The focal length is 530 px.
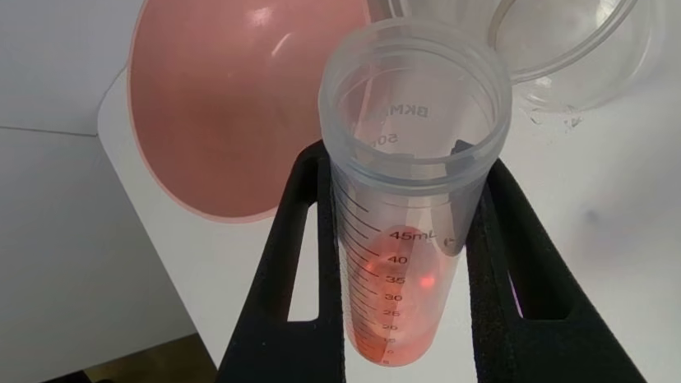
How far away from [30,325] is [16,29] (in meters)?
0.386

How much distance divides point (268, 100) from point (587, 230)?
0.191 meters

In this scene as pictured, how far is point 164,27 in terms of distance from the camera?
291mm

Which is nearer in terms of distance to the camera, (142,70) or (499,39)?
(499,39)

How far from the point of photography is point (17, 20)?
32.1 centimetres

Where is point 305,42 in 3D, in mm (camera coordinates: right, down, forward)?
(-20, -86, 304)

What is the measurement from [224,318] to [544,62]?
0.824ft

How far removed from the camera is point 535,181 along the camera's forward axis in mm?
252

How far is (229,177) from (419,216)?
20.7 centimetres

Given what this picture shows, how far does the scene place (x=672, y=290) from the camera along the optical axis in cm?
22.4

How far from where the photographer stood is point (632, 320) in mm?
232

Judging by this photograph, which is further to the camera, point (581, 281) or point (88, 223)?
point (88, 223)

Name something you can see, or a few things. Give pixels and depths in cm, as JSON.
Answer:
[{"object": "red tube", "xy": [401, 230], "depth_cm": 10.5}]

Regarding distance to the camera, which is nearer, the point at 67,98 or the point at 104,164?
the point at 67,98

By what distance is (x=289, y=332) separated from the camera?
79 mm

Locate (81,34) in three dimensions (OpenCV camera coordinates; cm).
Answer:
(-17.3, -10.5, 35.5)

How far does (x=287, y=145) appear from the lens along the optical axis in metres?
0.314

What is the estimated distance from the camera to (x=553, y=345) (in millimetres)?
73
